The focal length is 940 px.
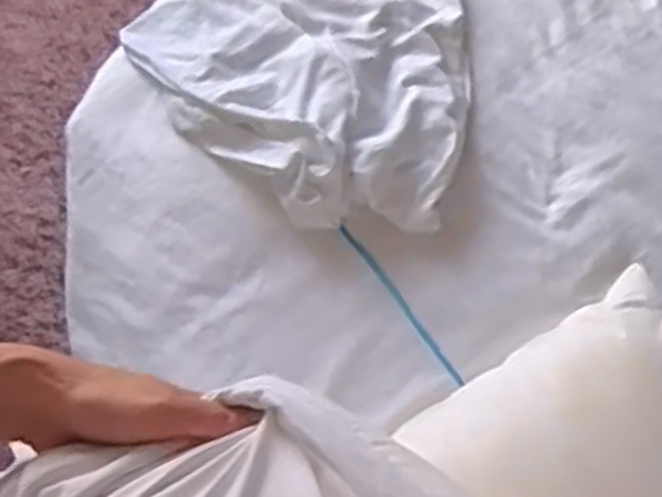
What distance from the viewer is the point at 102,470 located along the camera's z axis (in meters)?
0.450

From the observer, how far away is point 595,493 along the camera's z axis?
759mm

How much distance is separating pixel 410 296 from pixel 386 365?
87mm

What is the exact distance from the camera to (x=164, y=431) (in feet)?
1.549

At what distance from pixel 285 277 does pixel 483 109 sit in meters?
0.315

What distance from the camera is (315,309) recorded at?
954 mm

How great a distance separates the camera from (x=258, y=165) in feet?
3.322

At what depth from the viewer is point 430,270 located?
39.29 inches

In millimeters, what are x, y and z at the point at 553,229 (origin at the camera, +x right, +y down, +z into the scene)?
(245, -20, 1023)

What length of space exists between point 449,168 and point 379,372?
24.1 centimetres

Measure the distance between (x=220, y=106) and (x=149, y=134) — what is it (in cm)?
9.0

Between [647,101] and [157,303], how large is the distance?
0.611 meters

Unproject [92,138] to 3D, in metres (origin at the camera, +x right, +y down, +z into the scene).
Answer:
(-0.272, -0.125, 1.086)

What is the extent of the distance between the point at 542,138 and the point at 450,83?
4.89 inches

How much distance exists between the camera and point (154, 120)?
3.540ft

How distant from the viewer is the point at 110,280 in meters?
1.022

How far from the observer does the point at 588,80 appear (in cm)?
111.1

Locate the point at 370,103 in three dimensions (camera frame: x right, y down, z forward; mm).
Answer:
(45, -158, 1032)
